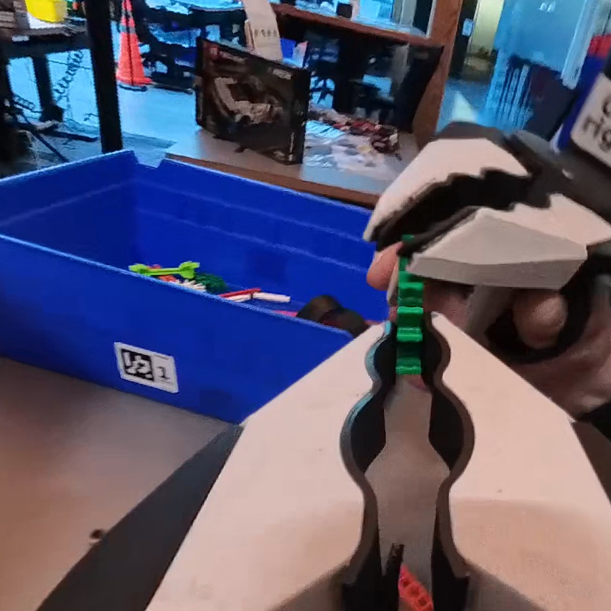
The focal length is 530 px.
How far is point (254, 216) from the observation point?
0.516 meters

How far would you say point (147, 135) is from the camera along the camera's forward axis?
4.400 m

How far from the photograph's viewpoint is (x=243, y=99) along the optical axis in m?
1.790

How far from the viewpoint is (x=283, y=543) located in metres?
0.071

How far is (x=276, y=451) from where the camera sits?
8.8 cm

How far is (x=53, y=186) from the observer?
47.1 cm

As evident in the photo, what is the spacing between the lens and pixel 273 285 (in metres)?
0.532

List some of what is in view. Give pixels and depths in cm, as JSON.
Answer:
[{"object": "blue bin", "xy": [51, 293], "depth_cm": 36.2}]

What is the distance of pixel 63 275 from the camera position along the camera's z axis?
34.9cm
